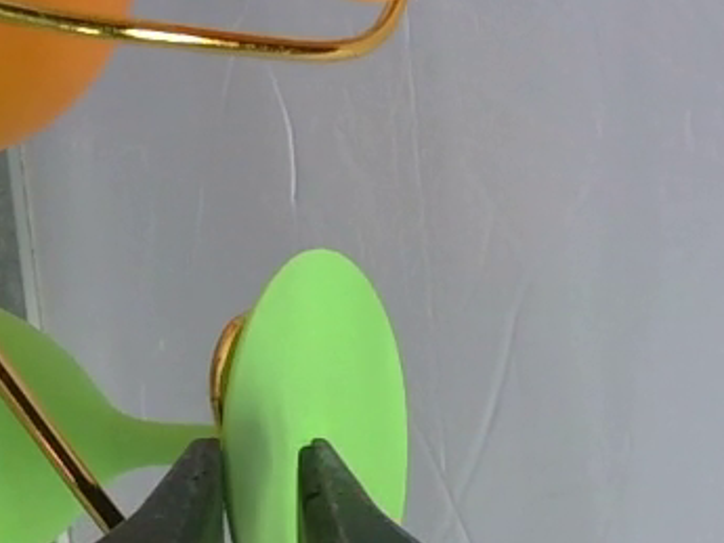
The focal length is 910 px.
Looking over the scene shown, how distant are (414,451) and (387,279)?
0.082m

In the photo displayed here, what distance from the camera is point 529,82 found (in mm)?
391

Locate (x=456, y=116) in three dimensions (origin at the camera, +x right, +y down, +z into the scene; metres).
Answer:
(0.040, -0.067, 0.409)

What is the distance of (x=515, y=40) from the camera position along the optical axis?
0.393 meters

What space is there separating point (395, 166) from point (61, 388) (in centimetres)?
25.7

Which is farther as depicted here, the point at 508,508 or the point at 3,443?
the point at 508,508

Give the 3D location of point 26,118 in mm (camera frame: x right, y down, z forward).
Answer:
(-86, -39, 229)

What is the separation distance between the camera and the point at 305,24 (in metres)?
0.446

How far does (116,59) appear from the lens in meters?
0.508

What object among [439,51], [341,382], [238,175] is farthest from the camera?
[238,175]

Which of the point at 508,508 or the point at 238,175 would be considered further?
the point at 238,175

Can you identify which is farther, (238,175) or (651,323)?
(238,175)

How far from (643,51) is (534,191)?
0.220ft

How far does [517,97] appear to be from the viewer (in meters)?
0.395

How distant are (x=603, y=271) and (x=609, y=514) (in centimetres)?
10.2

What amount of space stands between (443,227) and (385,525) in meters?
0.318

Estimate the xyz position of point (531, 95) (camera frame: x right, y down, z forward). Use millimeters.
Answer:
(69, -72, 391)

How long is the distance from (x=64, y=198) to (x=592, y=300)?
30.8cm

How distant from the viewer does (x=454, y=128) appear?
41.0 centimetres

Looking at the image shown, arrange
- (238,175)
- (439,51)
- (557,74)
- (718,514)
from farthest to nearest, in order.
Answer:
(238,175) > (439,51) > (557,74) > (718,514)

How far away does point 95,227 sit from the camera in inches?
20.50

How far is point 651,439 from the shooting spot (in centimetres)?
37.3

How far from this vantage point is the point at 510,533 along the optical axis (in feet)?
1.335
